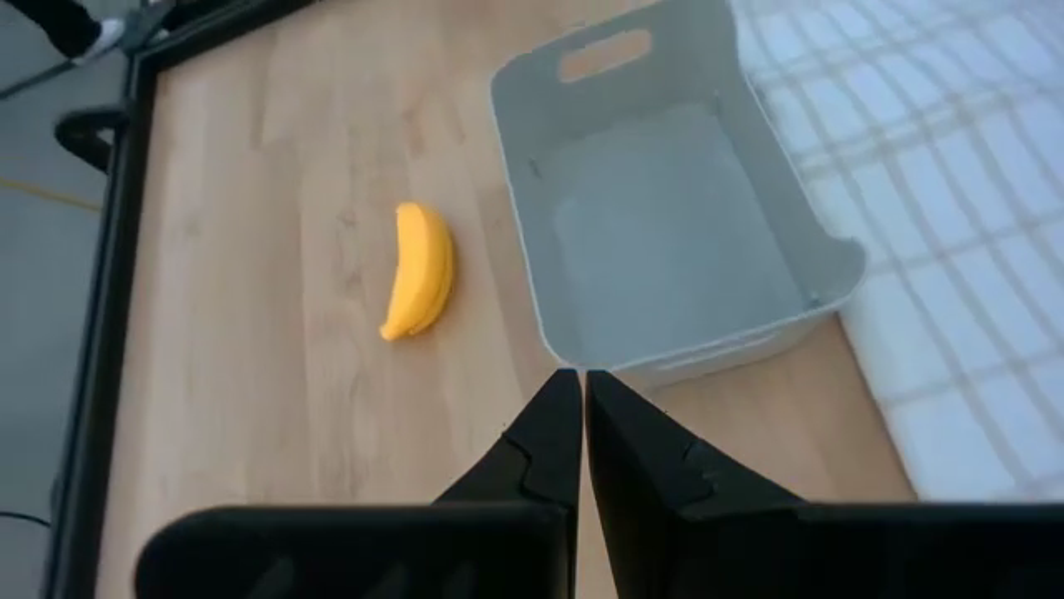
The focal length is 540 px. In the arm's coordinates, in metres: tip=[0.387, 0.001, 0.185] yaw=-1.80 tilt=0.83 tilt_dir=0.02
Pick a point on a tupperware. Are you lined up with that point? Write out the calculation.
Tupperware: at (675, 233)
Where the gripper would land if it went straight down: (655, 498)
Gap right in the picture ≈ 0.027 m
Gap up in the picture ≈ 0.148 m
Picture right, in the arm's axes = (cos(yaw), sin(yaw)) = (cos(-1.80), sin(-1.80)) = (-0.227, -0.974)
Picture up, in the arm's axes = (-sin(yaw), cos(yaw)) = (0.974, -0.227)
Move = gap right × picture right + gap up × picture up = 0.027 × (-0.227, -0.974) + 0.148 × (0.974, -0.227) = (0.138, -0.060) m
Goal = tip + move = (0.387, 0.001) + (0.138, -0.060) = (0.525, -0.059) m
Distance to move = √(0.138² + (-0.060)²) = 0.150 m
Lined up (within 0.02 m)? 0.150 ≥ 0.02, so no
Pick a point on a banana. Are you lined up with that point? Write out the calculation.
Banana: at (421, 272)
Where the gripper would land if it went straight down: (655, 498)
Gap right in the picture ≈ -0.125 m
Gap up in the picture ≈ 0.130 m
Picture right, in the arm's axes = (cos(yaw), sin(yaw)) = (cos(-1.80), sin(-1.80)) = (-0.227, -0.974)
Picture up, in the arm's axes = (-sin(yaw), cos(yaw)) = (0.974, -0.227)
Move = gap right × picture right + gap up × picture up = -0.125 × (-0.227, -0.974) + 0.130 × (0.974, -0.227) = (0.155, 0.092) m
Goal = tip + move = (0.387, 0.001) + (0.155, 0.092) = (0.542, 0.093) m
Distance to move = √(0.155² + 0.092²) = 0.180 m
Lined up (within 0.02 m)? 0.180 ≥ 0.02, so no
